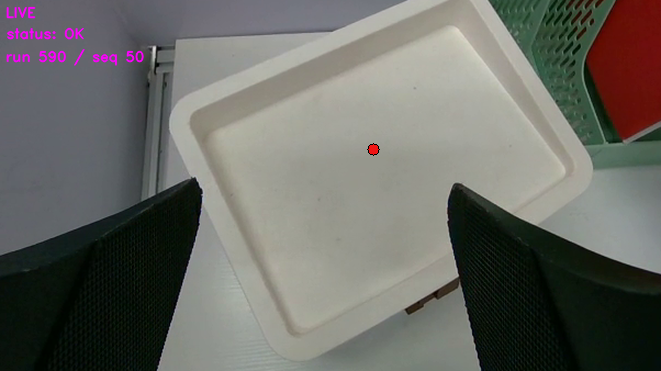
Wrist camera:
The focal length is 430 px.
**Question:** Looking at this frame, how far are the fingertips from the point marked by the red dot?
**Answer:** 18.9 cm

